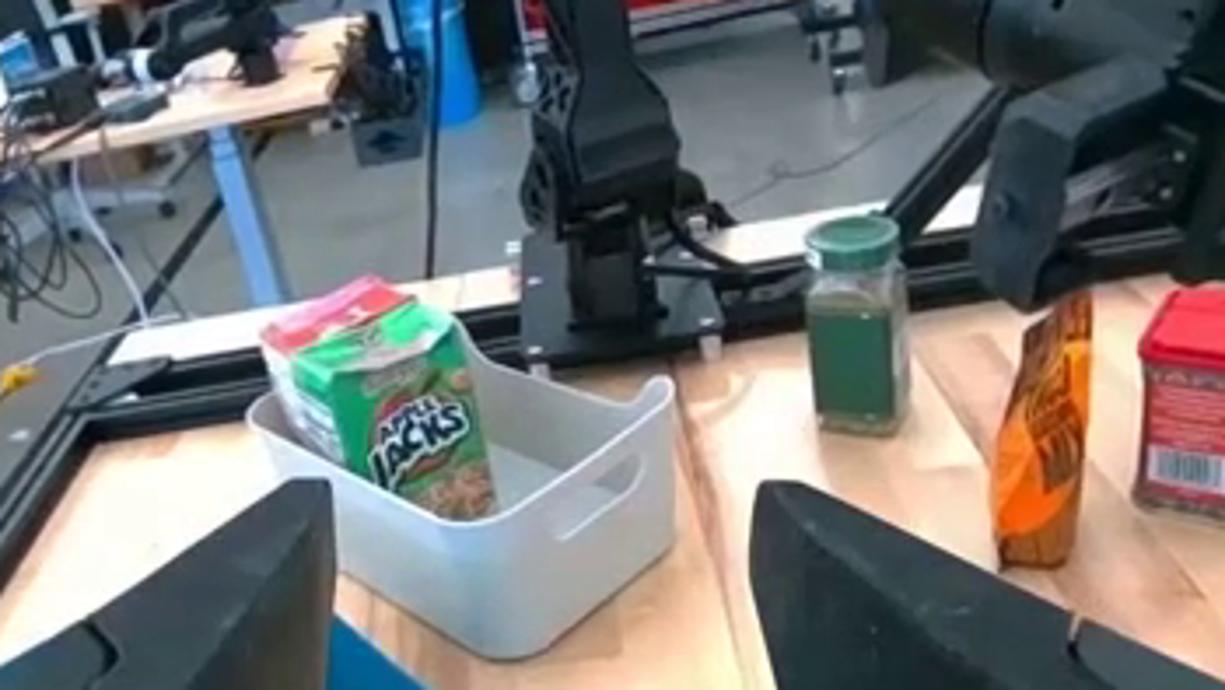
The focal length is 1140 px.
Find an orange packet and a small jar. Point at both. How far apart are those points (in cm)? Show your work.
Orange packet: at (1048, 408), depth ≈ 45.2 cm
Small jar: at (852, 299), depth ≈ 56.0 cm
Offset in the image plane ≈ 6.3 cm
Depth offset = 56.0 - 45.2 = 10.8 cm
Straight-line distance = √(offset in the image plane² + depth offset²) = √(6.3² + 10.8²) = 12.5 cm
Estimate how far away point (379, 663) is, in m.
0.42
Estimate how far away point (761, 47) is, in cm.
443.9
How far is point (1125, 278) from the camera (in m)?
0.68
